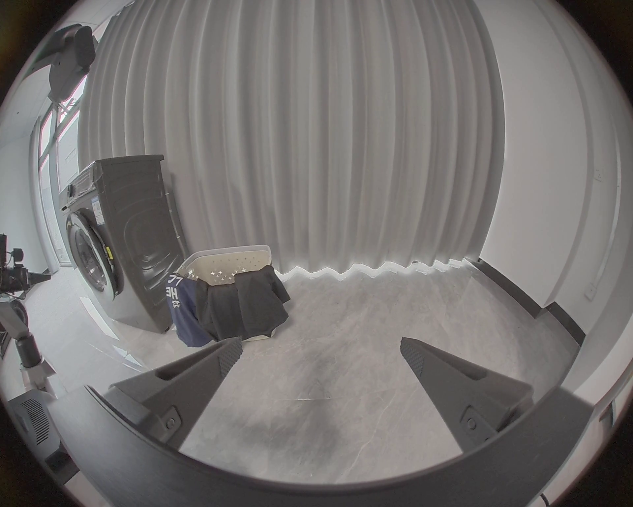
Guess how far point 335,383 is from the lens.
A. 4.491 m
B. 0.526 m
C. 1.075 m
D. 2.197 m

B. 0.526 m

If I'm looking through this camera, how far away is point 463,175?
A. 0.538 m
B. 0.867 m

B. 0.867 m

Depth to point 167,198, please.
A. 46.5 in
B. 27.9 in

B. 27.9 in

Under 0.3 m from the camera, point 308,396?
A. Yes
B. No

B. No

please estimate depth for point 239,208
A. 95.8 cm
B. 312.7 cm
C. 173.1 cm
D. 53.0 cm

A. 95.8 cm

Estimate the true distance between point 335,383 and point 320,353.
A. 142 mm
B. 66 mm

A. 142 mm

